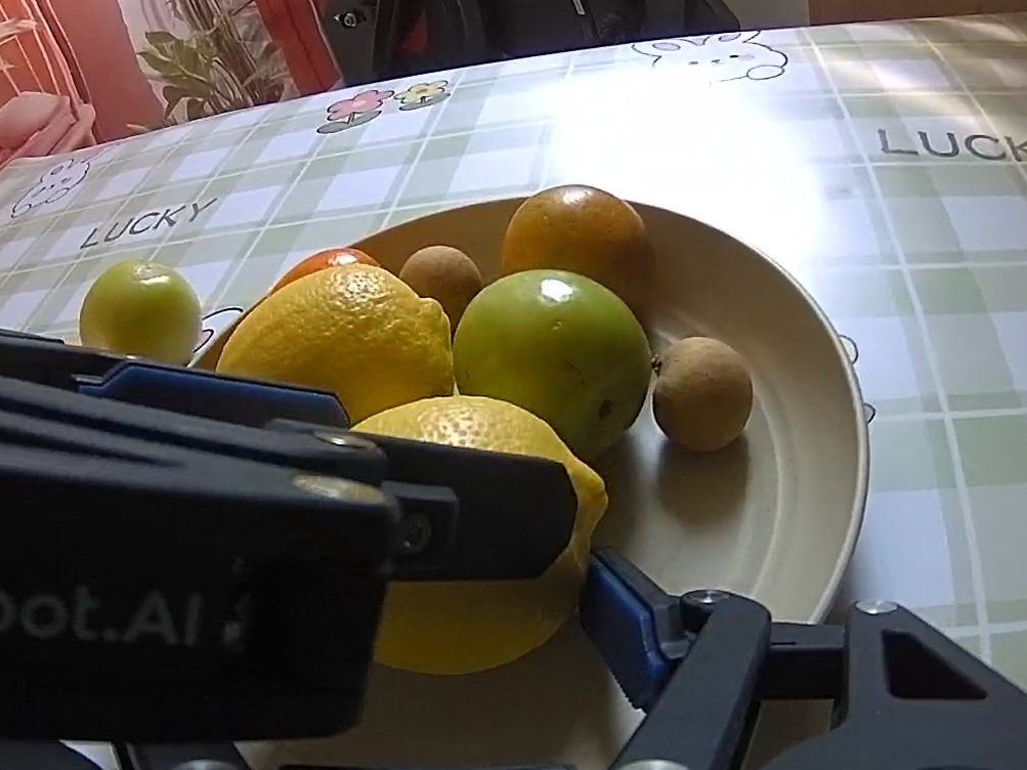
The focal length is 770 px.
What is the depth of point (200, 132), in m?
0.477
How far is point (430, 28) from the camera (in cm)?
115.0
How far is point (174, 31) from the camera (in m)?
0.923
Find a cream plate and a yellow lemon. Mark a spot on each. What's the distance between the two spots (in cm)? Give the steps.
Cream plate: at (760, 517), depth ≈ 15.9 cm
Yellow lemon: at (350, 332), depth ≈ 17.5 cm
Offset across the image ≈ 10.2 cm
Depth offset = 17.5 − 15.9 = 1.6 cm
Distance = √(offset across the image² + depth offset²) = √(10.2² + 1.6²) = 10.3 cm
